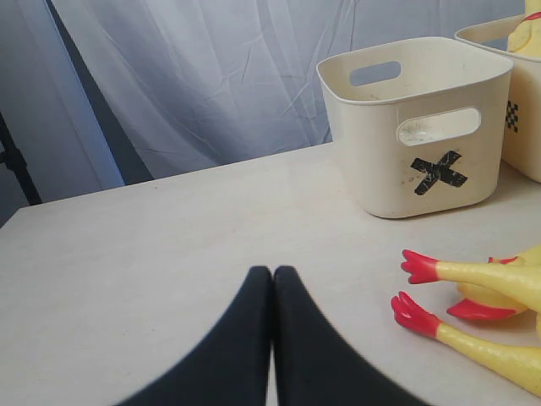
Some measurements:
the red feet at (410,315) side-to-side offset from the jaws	11 cm to the right
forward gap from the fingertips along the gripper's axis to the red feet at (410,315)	17 cm
